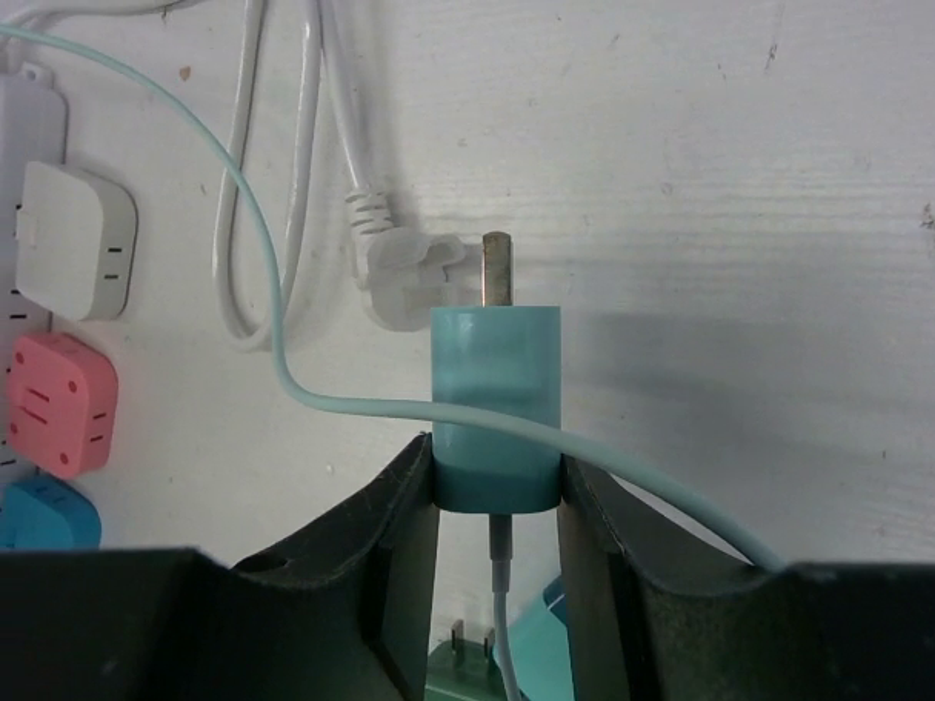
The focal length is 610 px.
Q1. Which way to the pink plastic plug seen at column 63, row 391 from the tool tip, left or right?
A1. left

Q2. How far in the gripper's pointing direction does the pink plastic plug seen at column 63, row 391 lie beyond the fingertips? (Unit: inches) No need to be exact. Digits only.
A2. 4

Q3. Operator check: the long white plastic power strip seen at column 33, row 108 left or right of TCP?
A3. left

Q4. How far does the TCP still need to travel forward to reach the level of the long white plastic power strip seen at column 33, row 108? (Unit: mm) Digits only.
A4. 191

